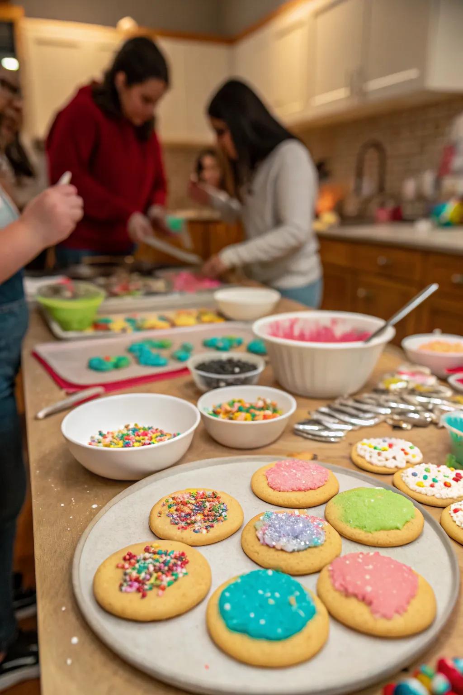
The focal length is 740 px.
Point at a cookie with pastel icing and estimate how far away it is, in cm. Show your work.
Pixel: (267, 619)
Edges: (207, 608), (328, 630)
Span in pixels = √((328 − 207)² + (630 − 608)²) = 123 px
Physical span ≈ 9.9 cm
Depth = focal length × physical span / span in pixels = 740 × 9.9 / 123 = 59.6 cm
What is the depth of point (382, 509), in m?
0.697
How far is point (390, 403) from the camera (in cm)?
93.5
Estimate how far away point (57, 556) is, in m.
0.675
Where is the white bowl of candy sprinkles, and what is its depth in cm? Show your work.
Pixel: (130, 434)
Edges: (67, 442), (197, 425)
Span in pixels = √((197 − 67)² + (442 − 425)²) = 131 px
Physical span ≈ 15.0 cm
Depth = focal length × physical span / span in pixels = 740 × 15.0 / 131 = 84.7 cm
